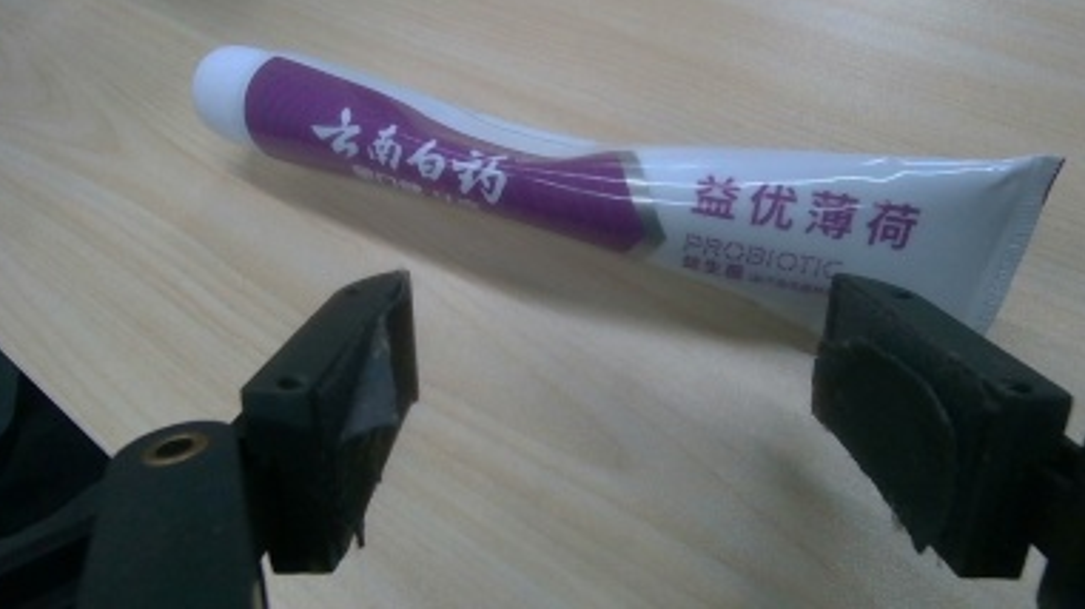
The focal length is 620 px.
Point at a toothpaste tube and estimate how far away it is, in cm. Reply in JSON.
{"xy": [758, 220], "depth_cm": 11.5}
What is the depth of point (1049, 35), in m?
0.158
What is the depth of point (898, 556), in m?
0.113
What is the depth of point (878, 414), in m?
0.077
